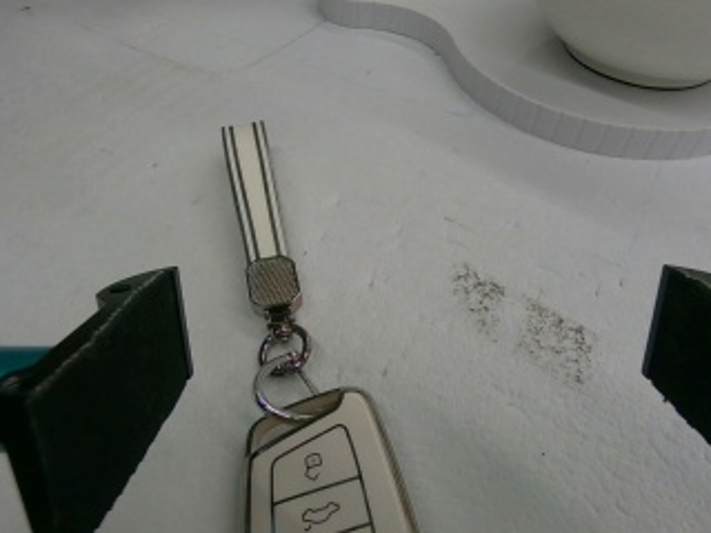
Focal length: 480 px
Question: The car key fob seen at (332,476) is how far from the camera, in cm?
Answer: ~11.0 centimeters.

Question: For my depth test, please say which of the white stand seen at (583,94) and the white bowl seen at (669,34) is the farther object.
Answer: The white stand.

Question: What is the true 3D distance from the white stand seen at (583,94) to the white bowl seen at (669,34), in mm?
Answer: ~40 millimeters.

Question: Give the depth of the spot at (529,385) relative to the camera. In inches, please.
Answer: ~5.5 inches.

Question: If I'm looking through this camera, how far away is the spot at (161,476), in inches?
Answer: ~4.9 inches.

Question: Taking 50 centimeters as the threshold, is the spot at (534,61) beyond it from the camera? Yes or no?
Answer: No.

